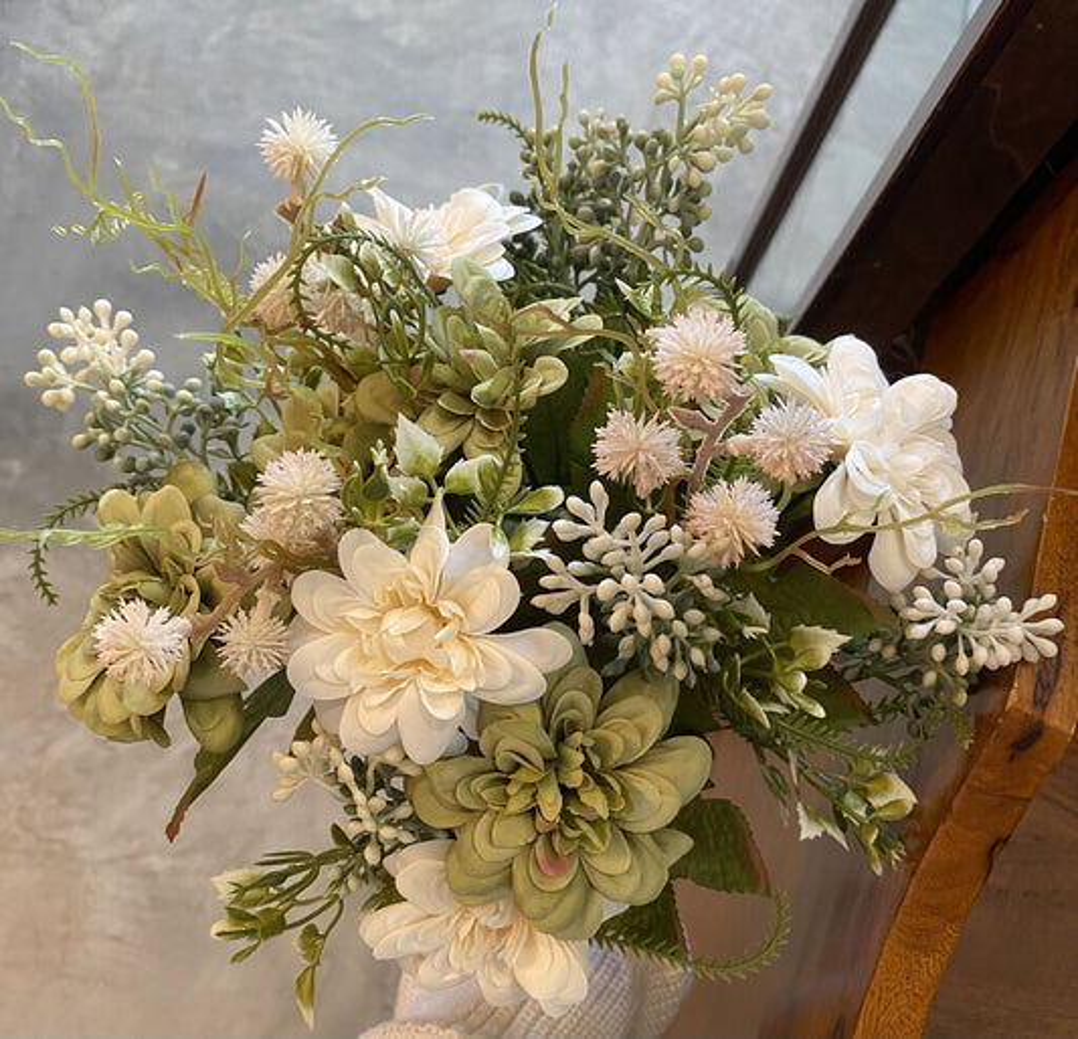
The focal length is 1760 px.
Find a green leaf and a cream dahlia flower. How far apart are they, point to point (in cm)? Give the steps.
Green leaf: at (217, 763), depth ≈ 63.6 cm
Cream dahlia flower: at (415, 639), depth ≈ 54.2 cm
Difference across the image ≈ 9.3 cm
Depth difference = 63.6 - 54.2 = 9.4 cm
Distance = √(difference across the image² + depth difference²) = √(9.3² + 9.4²) = 13.2 cm
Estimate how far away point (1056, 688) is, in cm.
62.0
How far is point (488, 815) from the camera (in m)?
0.575
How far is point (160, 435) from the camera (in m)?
0.670
